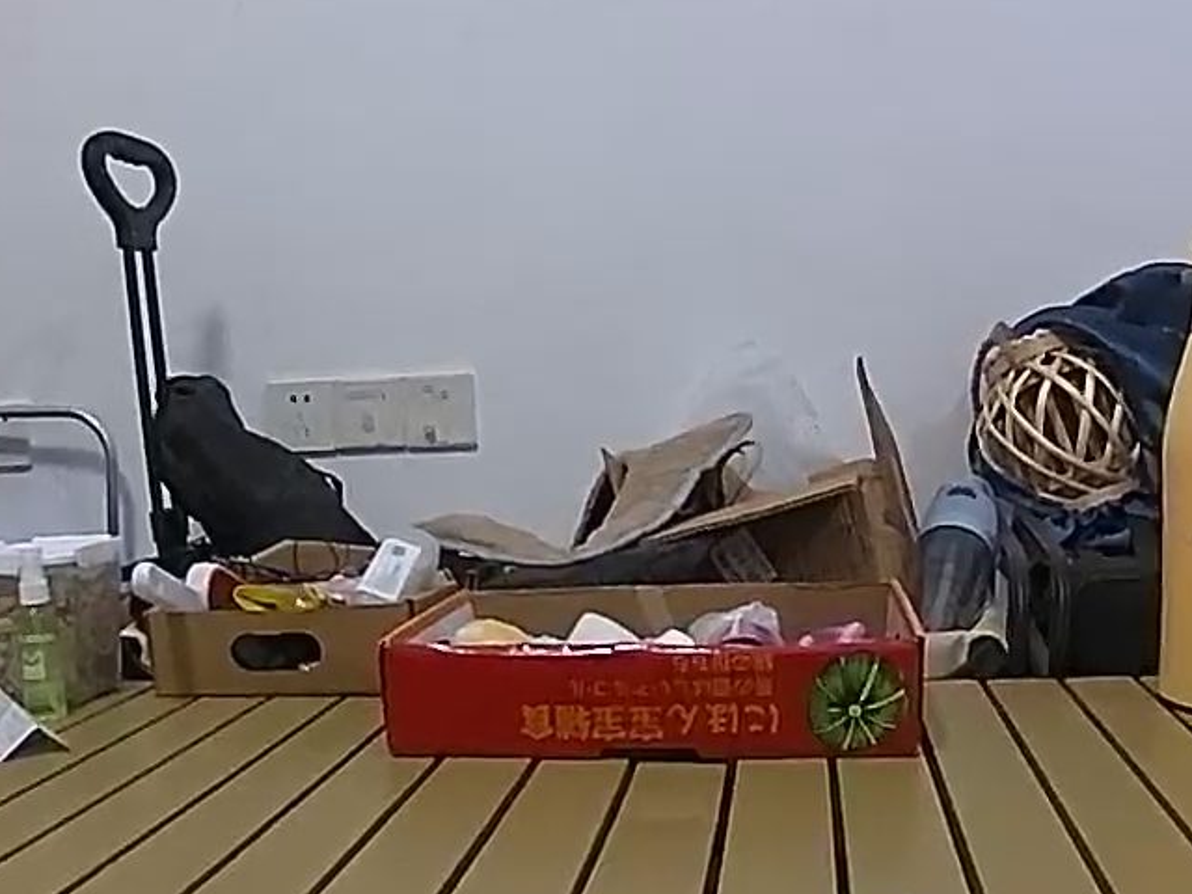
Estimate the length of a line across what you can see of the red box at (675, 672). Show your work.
Real size ≈ 32.0 cm
Edge pixels: (380, 672), (922, 672)
Apparent size = 922 − 380 = 542 px
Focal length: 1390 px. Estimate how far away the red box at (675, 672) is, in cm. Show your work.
Distance from the camera = focal length × real size ÷ apparent size = 1390 × 32.0 ÷ 542 = 82.1 cm
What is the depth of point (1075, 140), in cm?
136.4
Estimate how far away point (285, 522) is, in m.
1.425
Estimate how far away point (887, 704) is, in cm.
75.6
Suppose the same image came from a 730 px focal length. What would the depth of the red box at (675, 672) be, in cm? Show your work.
Distance from the camera = focal length × real size ÷ apparent size = 730 × 32.0 ÷ 542 = 43.1 cm
